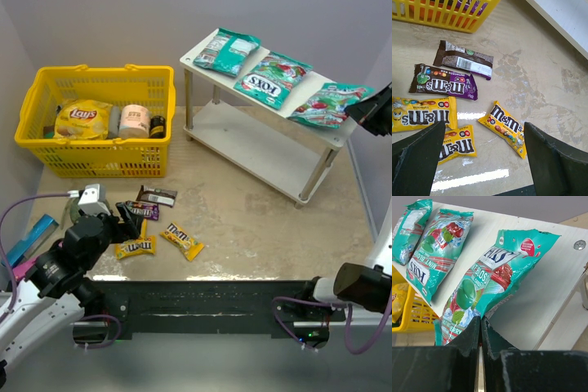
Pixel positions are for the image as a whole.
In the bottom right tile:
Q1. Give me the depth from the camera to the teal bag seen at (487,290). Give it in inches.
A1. Around 5.6 in.

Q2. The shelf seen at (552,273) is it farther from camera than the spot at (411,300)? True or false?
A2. false

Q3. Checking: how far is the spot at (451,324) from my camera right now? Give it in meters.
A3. I'd say 0.171 m.

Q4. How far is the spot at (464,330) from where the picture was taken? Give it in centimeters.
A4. Approximately 9.7 cm.

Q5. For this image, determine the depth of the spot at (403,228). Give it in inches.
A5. About 14.6 in.

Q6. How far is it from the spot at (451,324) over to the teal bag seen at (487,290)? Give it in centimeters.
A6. They're about 6.1 cm apart.

